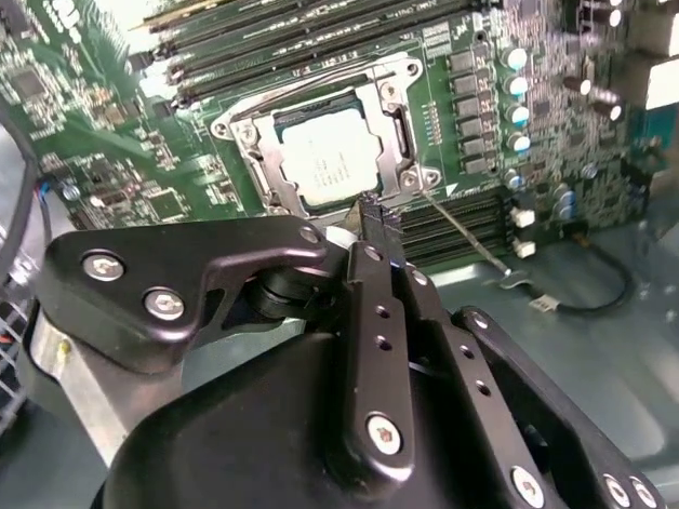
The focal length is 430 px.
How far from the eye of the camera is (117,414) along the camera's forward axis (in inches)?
2.49

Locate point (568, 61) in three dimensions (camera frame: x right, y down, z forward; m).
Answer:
(0.105, -0.089, 0.196)

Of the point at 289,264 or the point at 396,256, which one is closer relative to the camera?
the point at 289,264

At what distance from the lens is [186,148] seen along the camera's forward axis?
8.29 inches

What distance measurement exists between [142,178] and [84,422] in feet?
0.571

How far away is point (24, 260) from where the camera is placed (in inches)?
10.03

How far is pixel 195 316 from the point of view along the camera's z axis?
7.2 cm

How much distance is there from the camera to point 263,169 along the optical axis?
0.696 feet

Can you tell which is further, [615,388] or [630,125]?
[630,125]

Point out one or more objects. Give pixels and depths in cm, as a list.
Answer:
- cpu (329, 158): 20.8 cm

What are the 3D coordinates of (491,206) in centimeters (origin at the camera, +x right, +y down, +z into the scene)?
(8.3, -2.6, 23.5)

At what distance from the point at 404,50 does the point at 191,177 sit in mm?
120

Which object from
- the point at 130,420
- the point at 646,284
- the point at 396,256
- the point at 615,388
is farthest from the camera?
the point at 646,284

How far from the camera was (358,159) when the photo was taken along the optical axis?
21.0 cm

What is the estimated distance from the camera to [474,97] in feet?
0.647

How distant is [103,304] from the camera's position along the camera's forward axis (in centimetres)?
6.6

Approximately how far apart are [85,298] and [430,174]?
0.616 ft

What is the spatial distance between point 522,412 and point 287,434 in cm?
6.0
